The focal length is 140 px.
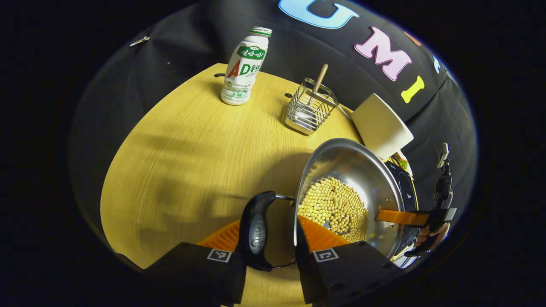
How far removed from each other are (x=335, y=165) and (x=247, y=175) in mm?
149

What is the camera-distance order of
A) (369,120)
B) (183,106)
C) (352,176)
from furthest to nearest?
(369,120) > (352,176) > (183,106)

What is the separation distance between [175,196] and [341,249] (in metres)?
0.17

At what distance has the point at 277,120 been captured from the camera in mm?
275

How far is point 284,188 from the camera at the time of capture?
0.19 meters

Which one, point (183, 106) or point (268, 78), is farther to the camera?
point (268, 78)

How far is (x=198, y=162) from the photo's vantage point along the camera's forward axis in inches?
6.29

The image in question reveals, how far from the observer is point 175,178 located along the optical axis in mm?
134

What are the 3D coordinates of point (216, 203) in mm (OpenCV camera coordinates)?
(-66, 62, 140)

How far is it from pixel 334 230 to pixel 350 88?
2.148ft

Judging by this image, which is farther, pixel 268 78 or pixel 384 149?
pixel 268 78

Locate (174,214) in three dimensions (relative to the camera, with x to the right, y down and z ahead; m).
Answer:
(-0.109, 0.074, 0.110)

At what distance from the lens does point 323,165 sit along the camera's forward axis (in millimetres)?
206

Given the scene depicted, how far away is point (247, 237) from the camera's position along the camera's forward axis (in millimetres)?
73

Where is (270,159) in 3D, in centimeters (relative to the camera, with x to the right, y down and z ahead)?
(-0.4, 0.6, 20.9)

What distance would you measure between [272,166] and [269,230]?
103mm

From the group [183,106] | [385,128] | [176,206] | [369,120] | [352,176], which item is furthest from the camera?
[369,120]

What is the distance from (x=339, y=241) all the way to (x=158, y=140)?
249 mm

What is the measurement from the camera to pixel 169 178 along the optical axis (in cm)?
13.0

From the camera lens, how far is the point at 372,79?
0.42 metres

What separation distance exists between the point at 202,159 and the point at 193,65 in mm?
544

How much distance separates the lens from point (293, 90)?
1.374 feet

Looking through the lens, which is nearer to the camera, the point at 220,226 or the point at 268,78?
the point at 220,226
